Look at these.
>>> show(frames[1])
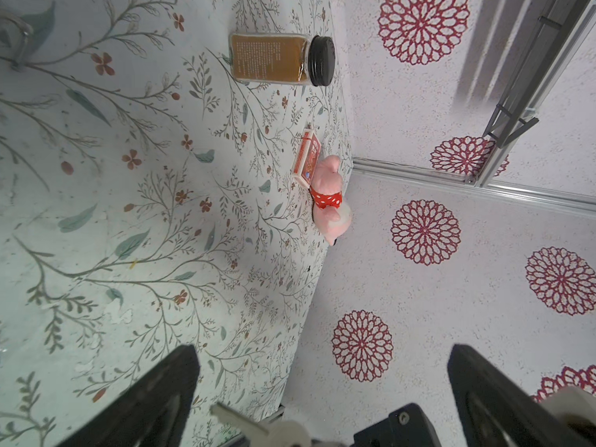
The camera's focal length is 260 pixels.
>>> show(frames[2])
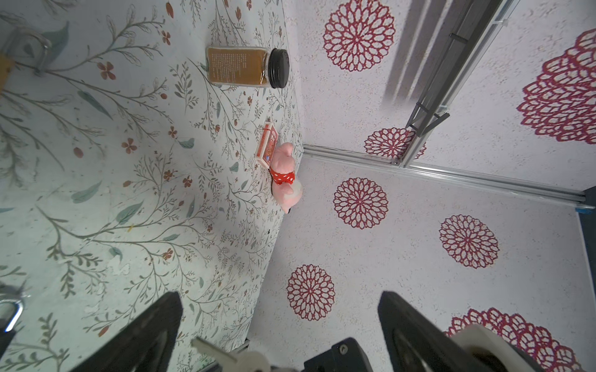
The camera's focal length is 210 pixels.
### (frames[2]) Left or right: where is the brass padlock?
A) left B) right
A)

